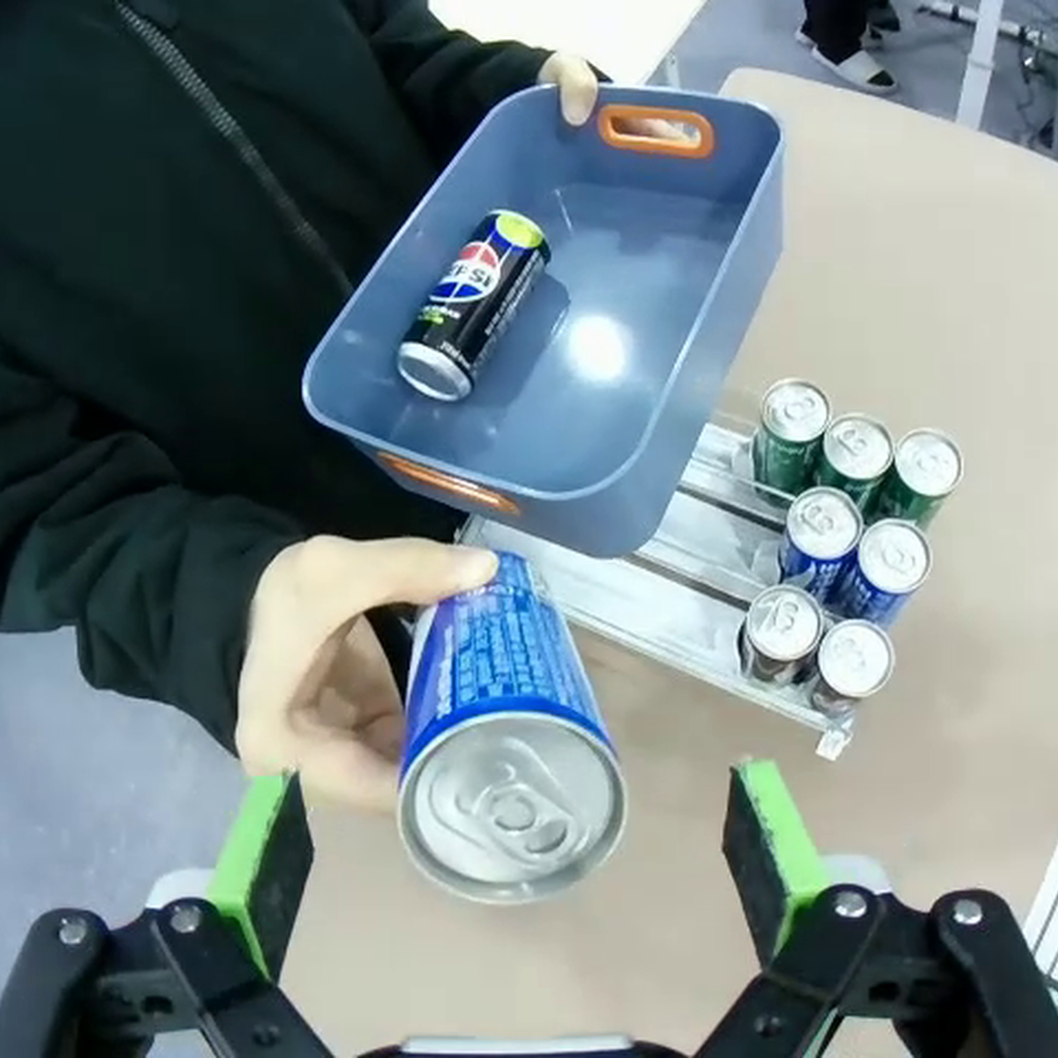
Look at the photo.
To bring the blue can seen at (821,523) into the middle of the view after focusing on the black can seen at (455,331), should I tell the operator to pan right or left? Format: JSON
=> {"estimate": "right"}
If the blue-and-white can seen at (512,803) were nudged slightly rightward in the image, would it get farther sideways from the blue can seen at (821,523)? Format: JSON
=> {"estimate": "no"}
